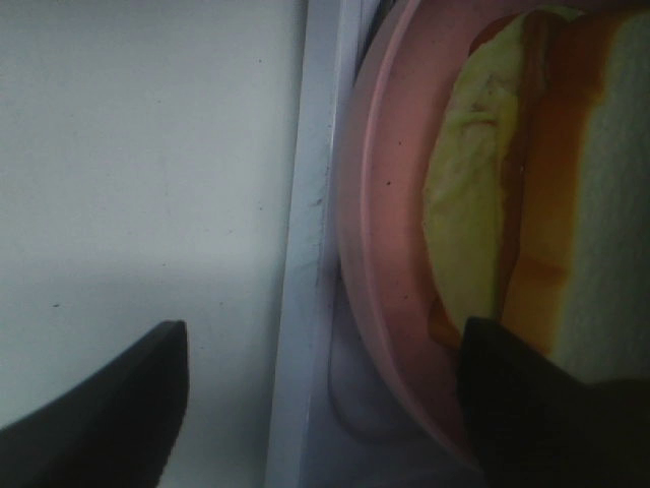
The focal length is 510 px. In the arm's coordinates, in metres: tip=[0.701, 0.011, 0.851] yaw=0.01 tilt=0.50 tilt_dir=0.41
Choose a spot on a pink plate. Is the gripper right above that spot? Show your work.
Pink plate: pixel (416, 56)
Where the gripper would land: (206, 259)
Offset right in the picture ≈ 0.066 m
Offset up in the picture ≈ 0.079 m
Picture right, in the arm's axes = (cos(yaw), sin(yaw)) = (cos(0.01), sin(0.01)) = (1.000, 0.010)
Picture up, in the arm's axes = (-sin(yaw), cos(yaw)) = (-0.010, 1.000)
Move = offset right × picture right + offset up × picture up = 0.066 × (1.000, 0.010) + 0.079 × (-0.010, 1.000) = (0.065, 0.080) m
Target = tip + move = (0.701, 0.011) + (0.065, 0.080) = (0.766, 0.091) m
Length of the move = √(0.065² + 0.080²) = 0.103 m
Lined up (within 0.02 m)? 0.103 ≥ 0.02, so no
